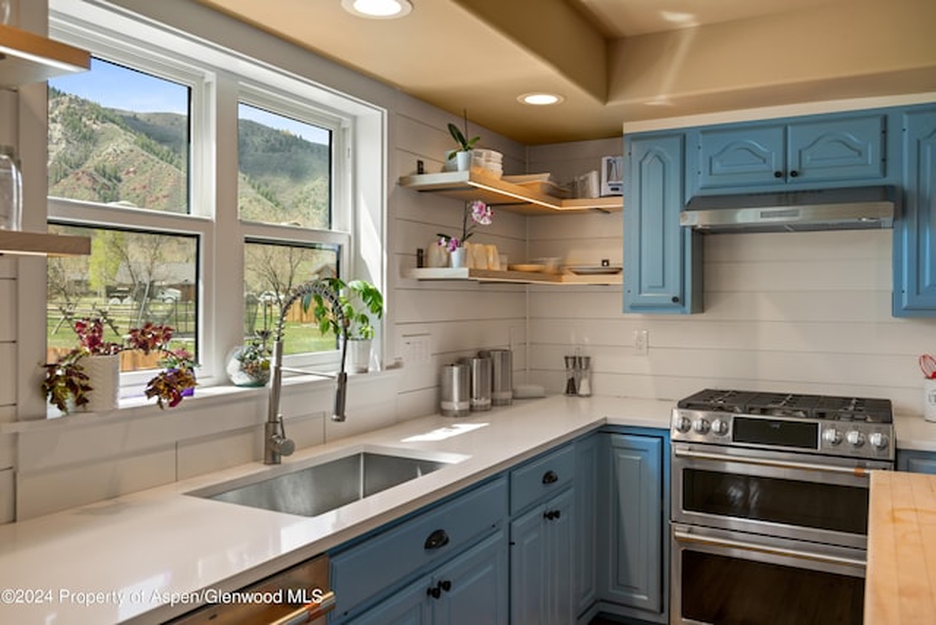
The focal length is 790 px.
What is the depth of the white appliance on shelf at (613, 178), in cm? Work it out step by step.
Edges: (612, 156), (612, 196)
True size ≈ 19.1 cm
Size in the image = 196 - 156 = 40 px
Depth = focal length * true size / size in the image = 790 * 19.1 / 40 = 377.2 cm
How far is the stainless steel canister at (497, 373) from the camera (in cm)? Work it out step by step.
Edges: (495, 348), (497, 405)
True size ≈ 26.0 cm
Size in the image = sqrt((497 - 495)^2 + (405 - 348)^2) = 57 px
Depth = focal length * true size / size in the image = 790 * 26.0 / 57 = 360.4 cm
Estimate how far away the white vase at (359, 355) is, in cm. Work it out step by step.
Edges: (359, 338), (359, 373)
True size ≈ 13.3 cm
Size in the image = 373 - 338 = 35 px
Depth = focal length * true size / size in the image = 790 * 13.3 / 35 = 300.2 cm
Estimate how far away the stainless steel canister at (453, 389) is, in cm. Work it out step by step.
Edges: (455, 362), (455, 416)
True size ≈ 22.6 cm
Size in the image = 416 - 362 = 54 px
Depth = focal length * true size / size in the image = 790 * 22.6 / 54 = 330.6 cm
